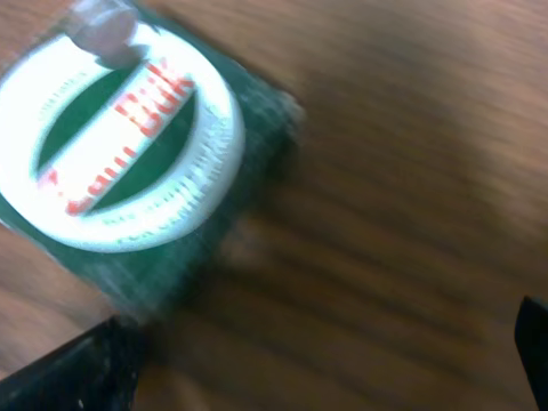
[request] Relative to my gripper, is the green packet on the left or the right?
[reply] left
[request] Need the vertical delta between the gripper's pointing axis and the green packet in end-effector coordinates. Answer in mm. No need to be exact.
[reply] up 50 millimeters
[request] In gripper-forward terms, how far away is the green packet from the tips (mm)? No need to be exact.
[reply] 13 millimeters
